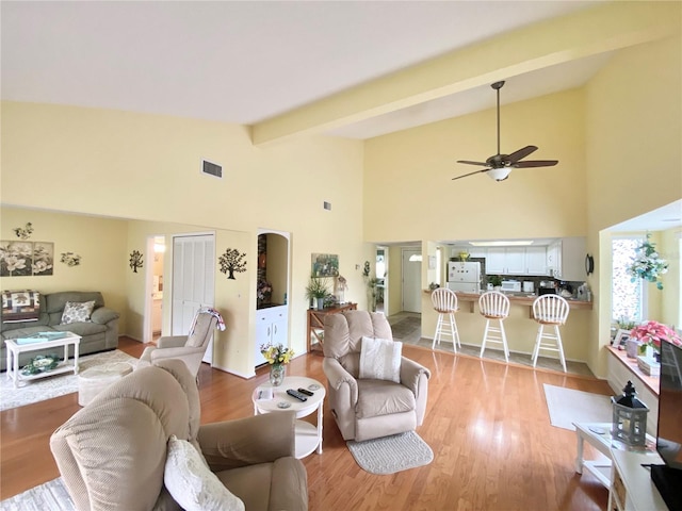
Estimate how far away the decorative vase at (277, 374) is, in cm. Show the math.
Edge pixels: (277, 364), (277, 386)
Actual span ≈ 19.8 cm
Span in the image = 386 - 364 = 22 px
Focal length ≈ 280 px
Depth = focal length × actual span / span in the image = 280 × 19.8 / 22 = 252.0 cm
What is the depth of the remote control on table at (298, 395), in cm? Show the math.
Edge pixels: (287, 389), (307, 400)
Actual span ≈ 18.6 cm
Span in the image = √((307 - 287)² + (400 - 389)²) = 23 px
Depth = focal length × actual span / span in the image = 280 × 18.6 / 23 = 226.4 cm
